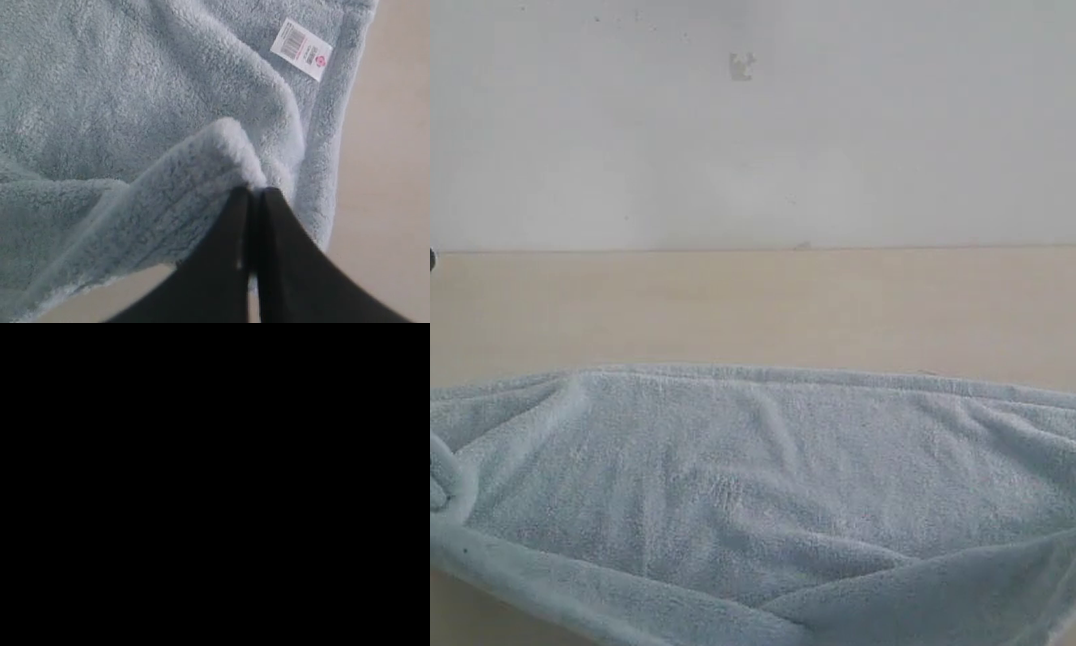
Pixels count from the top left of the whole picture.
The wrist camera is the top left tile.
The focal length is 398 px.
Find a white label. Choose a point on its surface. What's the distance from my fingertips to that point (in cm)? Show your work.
Where the fingertips would meet: pixel (255, 216), depth: about 12.0 cm
White label: pixel (301, 49), depth: about 31.8 cm
Forward = object depth - fingertip depth = 31.8 - 12.0 = 19.8 cm
Right of the fingertips: about 3.6 cm
Down from the fingertips: about -8.0 cm
Total distance = sqrt(forward^2 + right^2 + down^2) = sqrt(19.8^2 + 3.6^2 + (-8.0)^2) = 21.7 cm
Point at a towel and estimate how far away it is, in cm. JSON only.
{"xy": [122, 79], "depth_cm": 29.9}
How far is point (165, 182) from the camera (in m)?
0.132
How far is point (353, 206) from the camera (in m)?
0.296
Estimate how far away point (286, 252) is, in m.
0.082
